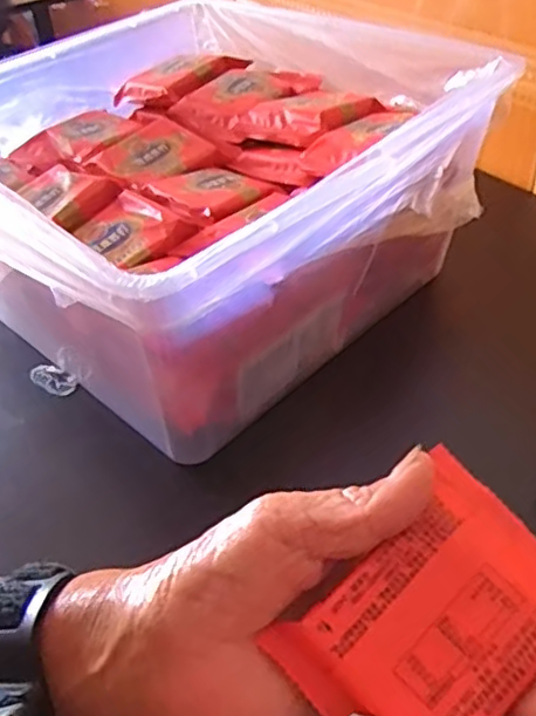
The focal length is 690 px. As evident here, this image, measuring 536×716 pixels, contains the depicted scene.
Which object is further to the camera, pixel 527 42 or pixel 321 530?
pixel 527 42

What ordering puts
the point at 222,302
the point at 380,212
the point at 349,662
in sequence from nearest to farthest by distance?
1. the point at 349,662
2. the point at 222,302
3. the point at 380,212

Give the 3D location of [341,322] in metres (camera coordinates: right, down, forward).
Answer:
(0.043, -0.021, 0.415)

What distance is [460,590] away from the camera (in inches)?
8.88

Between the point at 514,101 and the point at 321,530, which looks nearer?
the point at 321,530

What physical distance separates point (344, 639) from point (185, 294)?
0.14m

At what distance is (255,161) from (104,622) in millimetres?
301

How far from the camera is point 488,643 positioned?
21.9 cm

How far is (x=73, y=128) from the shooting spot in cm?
47.9

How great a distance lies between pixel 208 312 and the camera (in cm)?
30.1

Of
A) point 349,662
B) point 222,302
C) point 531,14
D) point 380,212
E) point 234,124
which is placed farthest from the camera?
point 531,14

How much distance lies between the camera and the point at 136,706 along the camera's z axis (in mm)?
228

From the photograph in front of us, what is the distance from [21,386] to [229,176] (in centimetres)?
18.6

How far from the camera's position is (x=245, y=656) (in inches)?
8.89

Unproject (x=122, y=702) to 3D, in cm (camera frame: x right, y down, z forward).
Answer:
(-4.8, 11.2, 23.0)

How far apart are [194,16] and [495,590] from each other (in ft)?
1.62

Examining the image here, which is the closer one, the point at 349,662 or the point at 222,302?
the point at 349,662

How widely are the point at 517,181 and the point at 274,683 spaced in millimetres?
478

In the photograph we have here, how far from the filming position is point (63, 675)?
237 millimetres

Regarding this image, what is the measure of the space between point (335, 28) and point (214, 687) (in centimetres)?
43.2

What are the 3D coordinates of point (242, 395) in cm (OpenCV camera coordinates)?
(-1.4, 2.0, 37.0)

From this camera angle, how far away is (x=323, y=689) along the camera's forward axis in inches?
8.77

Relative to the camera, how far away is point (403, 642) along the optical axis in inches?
8.78
